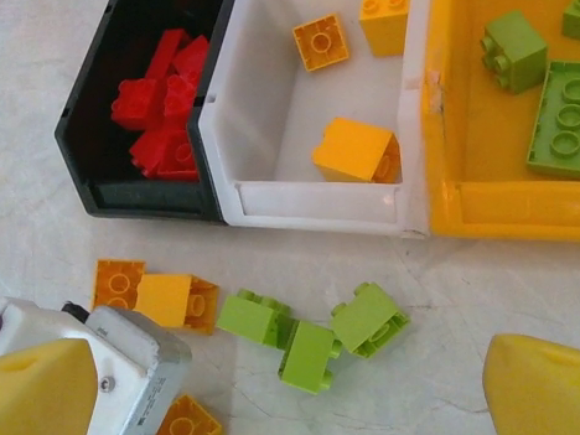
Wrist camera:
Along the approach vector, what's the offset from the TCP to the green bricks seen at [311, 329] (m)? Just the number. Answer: 0.119
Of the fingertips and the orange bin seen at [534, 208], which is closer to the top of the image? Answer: the orange bin seen at [534, 208]
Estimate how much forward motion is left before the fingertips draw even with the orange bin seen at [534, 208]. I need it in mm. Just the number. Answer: 119
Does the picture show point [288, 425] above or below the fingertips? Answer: below
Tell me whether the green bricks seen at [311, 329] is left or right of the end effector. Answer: right
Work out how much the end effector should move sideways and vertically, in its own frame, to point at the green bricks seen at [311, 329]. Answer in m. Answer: right by 0.014, then down by 0.104
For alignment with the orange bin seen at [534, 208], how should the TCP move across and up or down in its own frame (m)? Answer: right by 0.110, then down by 0.034
